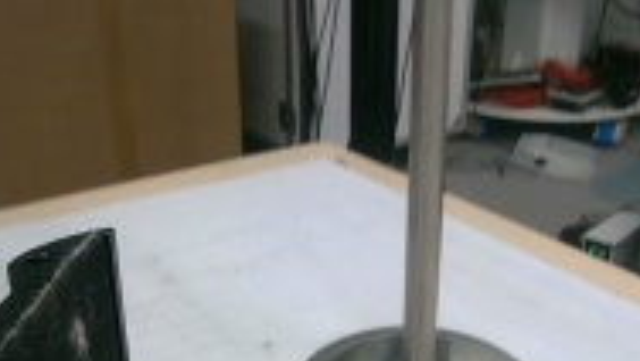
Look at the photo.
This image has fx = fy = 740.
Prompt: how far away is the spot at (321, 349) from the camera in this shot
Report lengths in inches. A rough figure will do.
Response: 19

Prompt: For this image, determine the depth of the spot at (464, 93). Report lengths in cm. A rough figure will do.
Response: 305

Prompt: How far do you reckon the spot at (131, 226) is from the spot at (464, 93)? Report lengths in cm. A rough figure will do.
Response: 252

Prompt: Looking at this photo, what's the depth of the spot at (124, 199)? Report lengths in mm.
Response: 748

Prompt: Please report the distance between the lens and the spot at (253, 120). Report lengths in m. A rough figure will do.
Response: 2.66

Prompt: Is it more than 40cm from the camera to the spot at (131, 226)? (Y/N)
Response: Y

